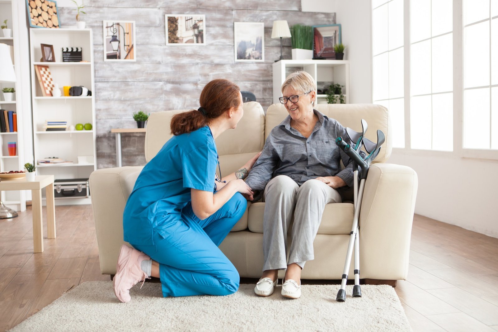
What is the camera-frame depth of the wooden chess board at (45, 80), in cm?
502.7
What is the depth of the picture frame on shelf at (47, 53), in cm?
499.6
